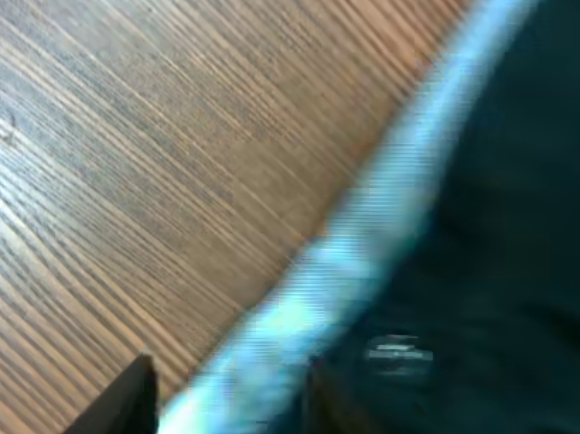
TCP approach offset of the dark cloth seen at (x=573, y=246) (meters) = 0.067
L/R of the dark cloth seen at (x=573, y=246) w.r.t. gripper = right
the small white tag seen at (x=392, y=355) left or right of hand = right
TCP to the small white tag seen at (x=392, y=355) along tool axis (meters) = 0.063
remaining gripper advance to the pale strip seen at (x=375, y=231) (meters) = 0.072
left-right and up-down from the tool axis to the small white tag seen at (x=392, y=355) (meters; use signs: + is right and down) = (0.061, 0.052)
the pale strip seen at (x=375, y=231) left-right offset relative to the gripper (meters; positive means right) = 0.050
